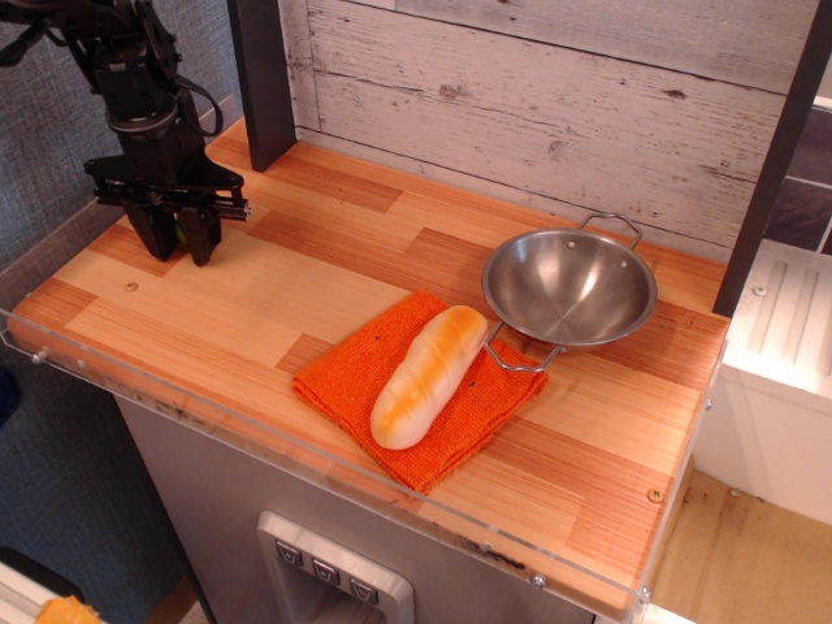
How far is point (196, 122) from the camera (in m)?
0.488
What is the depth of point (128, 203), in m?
0.489
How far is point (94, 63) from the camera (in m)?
0.420
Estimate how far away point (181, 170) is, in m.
0.477
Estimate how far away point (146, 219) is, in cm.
49.8
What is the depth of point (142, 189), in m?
0.496
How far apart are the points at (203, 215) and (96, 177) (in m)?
0.074
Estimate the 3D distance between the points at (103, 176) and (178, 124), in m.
0.062
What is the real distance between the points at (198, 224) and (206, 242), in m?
0.017
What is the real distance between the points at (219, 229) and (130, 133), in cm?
9.9
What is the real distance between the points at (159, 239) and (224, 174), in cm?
7.4
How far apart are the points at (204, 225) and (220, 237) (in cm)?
3.7
